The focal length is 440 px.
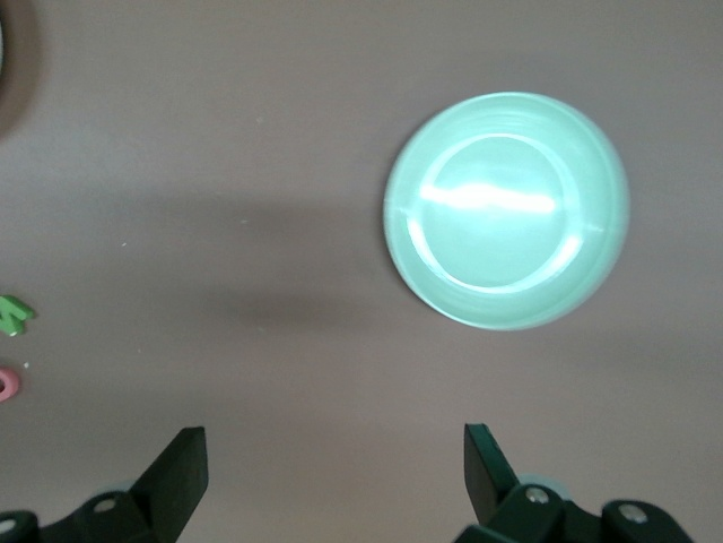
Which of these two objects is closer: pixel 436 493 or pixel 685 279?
pixel 685 279

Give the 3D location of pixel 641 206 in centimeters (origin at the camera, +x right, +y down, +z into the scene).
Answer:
(24.4, -5.9, 38.3)

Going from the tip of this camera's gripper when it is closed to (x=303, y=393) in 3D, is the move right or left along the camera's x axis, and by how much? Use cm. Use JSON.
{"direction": "left", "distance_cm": 4.8}

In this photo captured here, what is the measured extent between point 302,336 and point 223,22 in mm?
285

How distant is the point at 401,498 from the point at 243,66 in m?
0.43

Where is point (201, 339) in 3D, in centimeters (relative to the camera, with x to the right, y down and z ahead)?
(-15.6, 6.4, 41.7)

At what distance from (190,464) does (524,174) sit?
0.34 metres

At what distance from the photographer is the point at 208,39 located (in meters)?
0.37

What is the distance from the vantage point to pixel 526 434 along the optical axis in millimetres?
420

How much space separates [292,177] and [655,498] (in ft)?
1.53

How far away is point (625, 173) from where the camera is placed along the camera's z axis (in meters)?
0.38

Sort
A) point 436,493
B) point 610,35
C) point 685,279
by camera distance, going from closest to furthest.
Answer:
point 610,35
point 685,279
point 436,493

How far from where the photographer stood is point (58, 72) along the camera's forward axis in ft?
1.26

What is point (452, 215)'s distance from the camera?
38.5cm

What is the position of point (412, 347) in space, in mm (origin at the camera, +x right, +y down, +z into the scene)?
(46, 70, 410)

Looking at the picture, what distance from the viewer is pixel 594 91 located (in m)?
0.37

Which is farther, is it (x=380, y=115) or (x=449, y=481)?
(x=449, y=481)

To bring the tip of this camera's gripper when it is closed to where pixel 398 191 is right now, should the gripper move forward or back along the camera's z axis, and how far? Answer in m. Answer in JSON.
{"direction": "forward", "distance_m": 0.207}

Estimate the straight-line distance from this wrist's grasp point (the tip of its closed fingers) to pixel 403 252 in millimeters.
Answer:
236

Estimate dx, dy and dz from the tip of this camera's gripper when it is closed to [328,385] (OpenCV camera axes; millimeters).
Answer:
(-24, 47, 256)

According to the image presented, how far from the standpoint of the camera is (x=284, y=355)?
1.366 ft

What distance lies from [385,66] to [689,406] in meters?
0.42

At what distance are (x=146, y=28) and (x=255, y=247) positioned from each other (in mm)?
209

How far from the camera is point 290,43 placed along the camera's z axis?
37.2cm

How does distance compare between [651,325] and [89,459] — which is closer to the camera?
[651,325]

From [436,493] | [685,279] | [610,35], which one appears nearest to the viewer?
[610,35]

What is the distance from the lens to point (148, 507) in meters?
0.11
